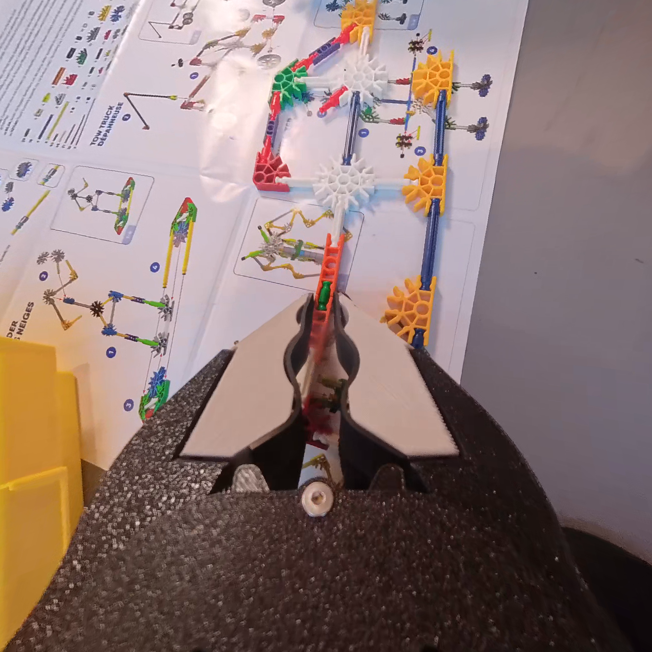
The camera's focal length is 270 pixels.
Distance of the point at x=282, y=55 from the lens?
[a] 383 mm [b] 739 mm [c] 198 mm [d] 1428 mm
c
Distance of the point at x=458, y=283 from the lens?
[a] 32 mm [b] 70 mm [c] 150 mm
c
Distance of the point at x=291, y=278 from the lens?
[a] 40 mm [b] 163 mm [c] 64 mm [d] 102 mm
b
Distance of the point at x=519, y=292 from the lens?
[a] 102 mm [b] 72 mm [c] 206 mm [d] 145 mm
d
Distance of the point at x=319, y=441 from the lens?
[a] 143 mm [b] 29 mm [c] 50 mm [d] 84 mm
a
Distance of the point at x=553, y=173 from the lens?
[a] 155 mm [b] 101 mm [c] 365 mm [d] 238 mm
a
